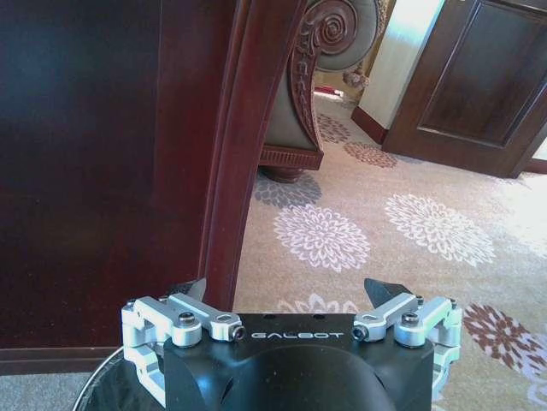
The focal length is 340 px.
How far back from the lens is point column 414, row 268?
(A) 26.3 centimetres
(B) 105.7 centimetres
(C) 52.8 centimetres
B
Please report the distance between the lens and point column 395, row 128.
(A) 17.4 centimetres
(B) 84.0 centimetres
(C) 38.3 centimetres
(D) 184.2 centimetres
D
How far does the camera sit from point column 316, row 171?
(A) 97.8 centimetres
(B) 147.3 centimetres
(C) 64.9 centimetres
B
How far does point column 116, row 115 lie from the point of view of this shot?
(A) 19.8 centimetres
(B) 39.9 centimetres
B
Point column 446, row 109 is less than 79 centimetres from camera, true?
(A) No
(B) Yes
A
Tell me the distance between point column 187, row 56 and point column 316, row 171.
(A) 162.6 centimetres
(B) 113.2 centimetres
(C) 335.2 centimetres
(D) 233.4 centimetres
B
